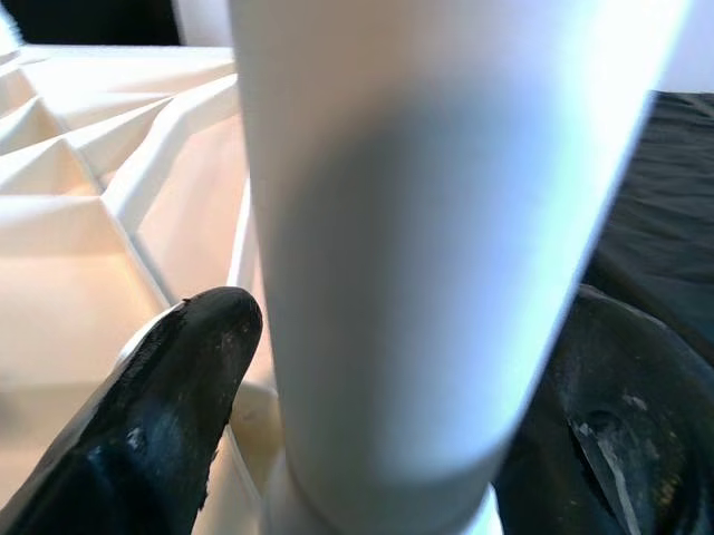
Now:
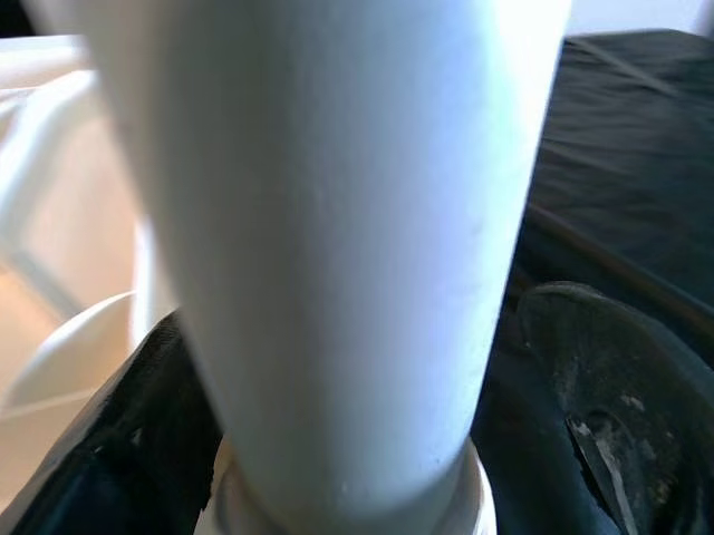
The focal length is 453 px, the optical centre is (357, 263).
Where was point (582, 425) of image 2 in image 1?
on the gripper
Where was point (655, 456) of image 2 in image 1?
on the gripper
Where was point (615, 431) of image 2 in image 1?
on the gripper
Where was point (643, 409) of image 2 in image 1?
on the gripper
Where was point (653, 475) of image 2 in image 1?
on the gripper
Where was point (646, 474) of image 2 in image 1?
on the gripper
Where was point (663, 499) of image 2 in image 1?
on the gripper
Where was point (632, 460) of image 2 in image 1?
on the gripper
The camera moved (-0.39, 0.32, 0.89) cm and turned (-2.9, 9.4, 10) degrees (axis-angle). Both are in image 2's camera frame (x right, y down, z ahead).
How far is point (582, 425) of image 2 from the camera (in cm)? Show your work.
Same point in image 1: it moves with the camera, so can't triangulate
Depth ≈ 7.5 cm
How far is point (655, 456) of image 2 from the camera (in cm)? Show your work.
Same point in image 1: it moves with the camera, so can't triangulate
Depth ≈ 6.2 cm
